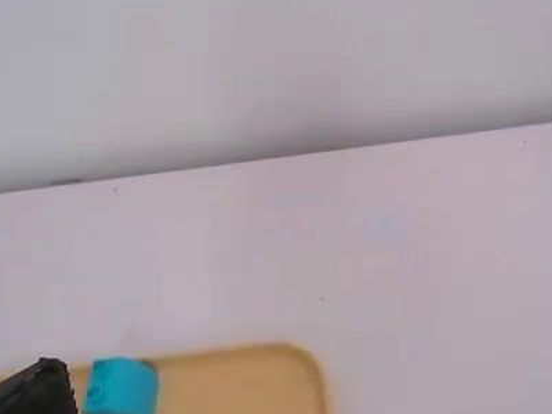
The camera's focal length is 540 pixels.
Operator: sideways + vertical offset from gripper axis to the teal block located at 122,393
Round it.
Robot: 12 centimeters left; 17 centimeters down
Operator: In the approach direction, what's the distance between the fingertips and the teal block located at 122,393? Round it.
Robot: 15 centimeters
